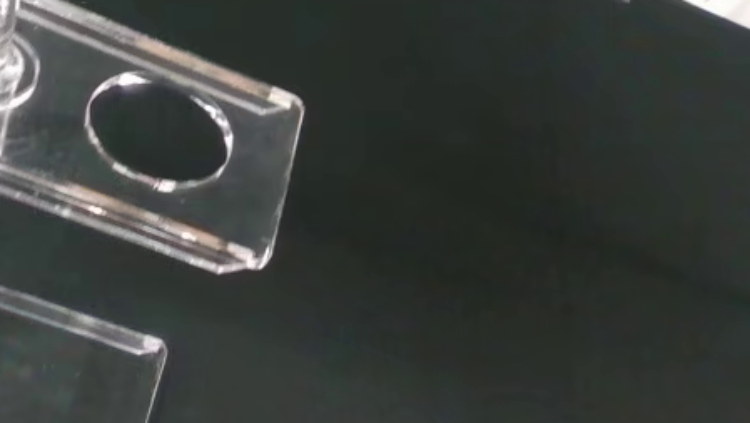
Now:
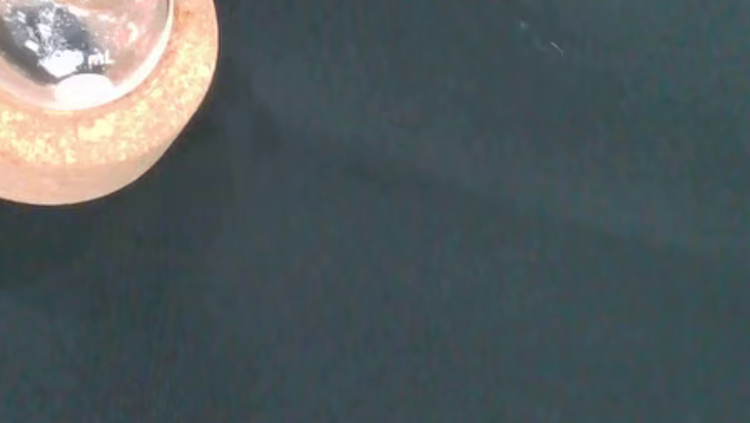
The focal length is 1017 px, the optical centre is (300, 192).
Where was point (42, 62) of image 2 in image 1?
out of view
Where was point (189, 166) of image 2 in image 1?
out of view
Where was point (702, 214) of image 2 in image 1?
out of view
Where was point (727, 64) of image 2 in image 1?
out of view
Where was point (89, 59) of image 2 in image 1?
out of view
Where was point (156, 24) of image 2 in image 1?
out of view
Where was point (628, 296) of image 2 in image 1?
out of view
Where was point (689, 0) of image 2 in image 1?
out of view
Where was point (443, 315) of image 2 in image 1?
out of view
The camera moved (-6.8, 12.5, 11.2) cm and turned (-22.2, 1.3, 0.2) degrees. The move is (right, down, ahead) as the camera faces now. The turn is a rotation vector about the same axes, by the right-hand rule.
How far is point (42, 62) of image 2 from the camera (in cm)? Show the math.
Match in image 1: out of view, so can't triangulate
Depth by eye ~ 22.7 cm
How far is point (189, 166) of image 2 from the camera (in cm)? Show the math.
Match in image 1: out of view, so can't triangulate
Depth by eye ~ 27.4 cm
